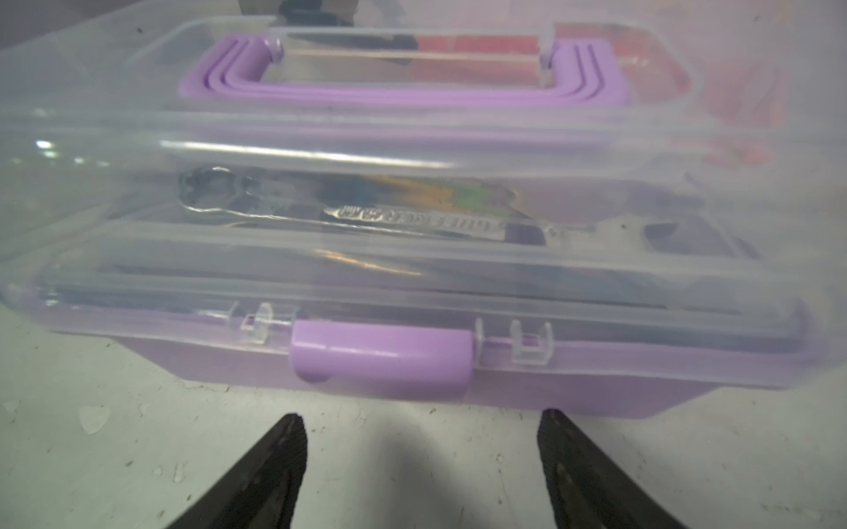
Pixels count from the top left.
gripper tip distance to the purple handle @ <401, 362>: 3 cm
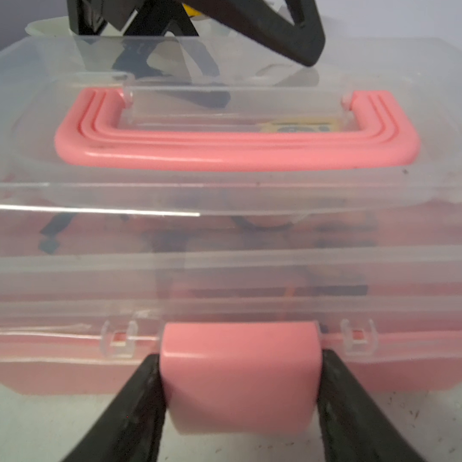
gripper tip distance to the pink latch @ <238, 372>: 2 cm
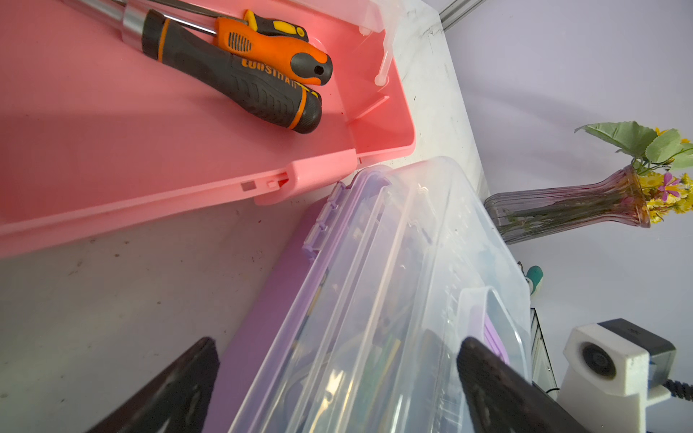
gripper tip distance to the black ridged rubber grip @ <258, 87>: 16 cm
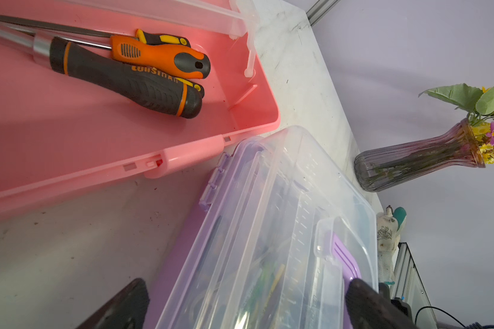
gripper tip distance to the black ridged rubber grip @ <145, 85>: 18 cm
